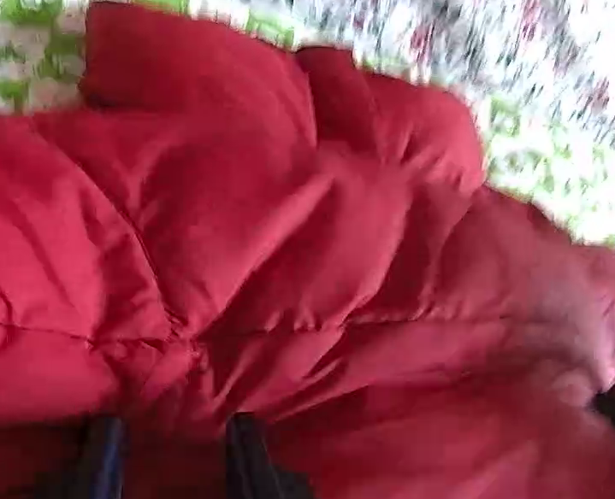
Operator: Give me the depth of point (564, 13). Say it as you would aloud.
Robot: seventeen inches
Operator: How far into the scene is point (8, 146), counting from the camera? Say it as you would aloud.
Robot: five inches
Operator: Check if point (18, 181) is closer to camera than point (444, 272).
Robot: yes
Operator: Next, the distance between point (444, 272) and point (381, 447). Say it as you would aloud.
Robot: two inches
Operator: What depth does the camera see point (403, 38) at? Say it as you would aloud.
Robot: seventeen inches
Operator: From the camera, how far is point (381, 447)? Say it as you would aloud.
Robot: five inches
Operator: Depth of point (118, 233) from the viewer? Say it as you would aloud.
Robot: five inches
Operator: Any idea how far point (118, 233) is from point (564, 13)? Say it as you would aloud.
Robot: nineteen inches
